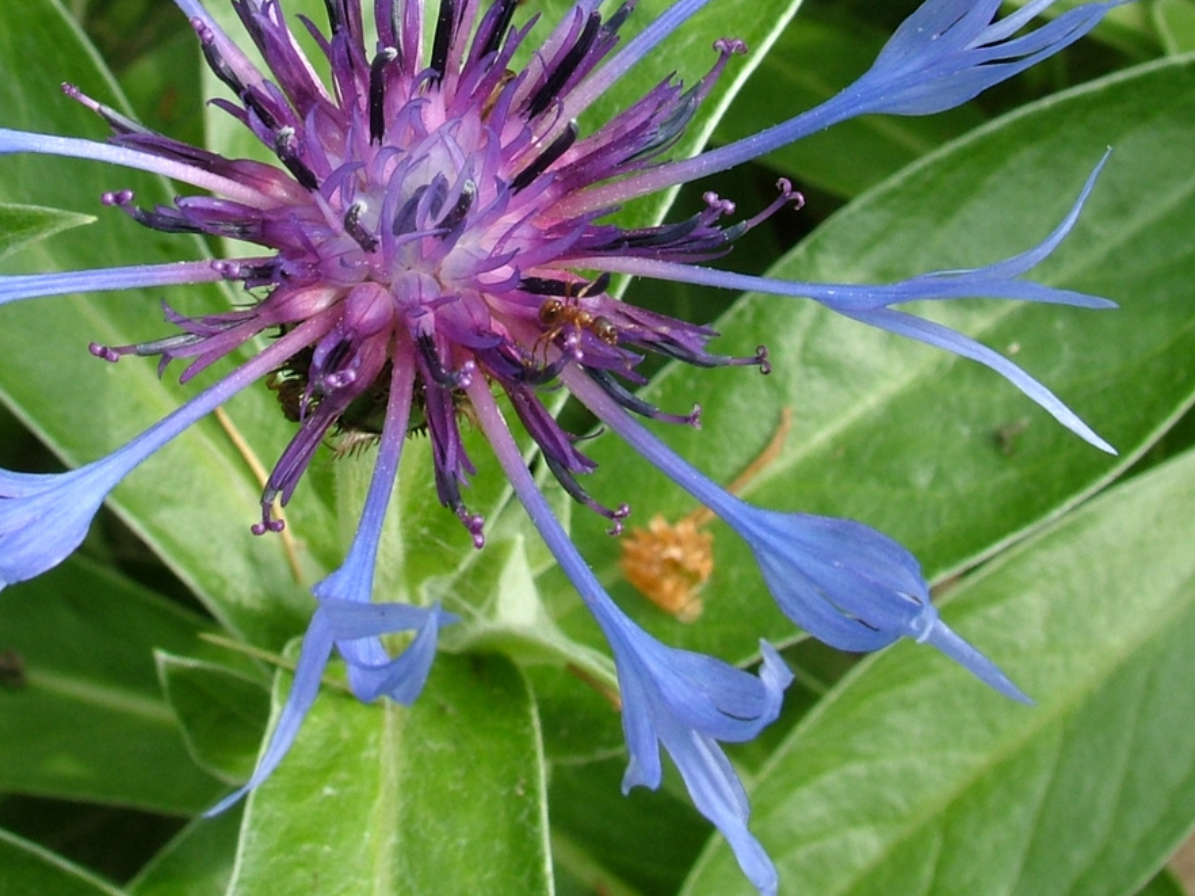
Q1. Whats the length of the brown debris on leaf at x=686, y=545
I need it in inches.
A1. around 0.5 inches

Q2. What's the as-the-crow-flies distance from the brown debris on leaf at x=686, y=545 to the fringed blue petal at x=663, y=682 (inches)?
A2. They're about 1.2 inches apart.

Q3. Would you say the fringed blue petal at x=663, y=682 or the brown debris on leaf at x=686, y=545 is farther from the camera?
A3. The brown debris on leaf is the more distant one.

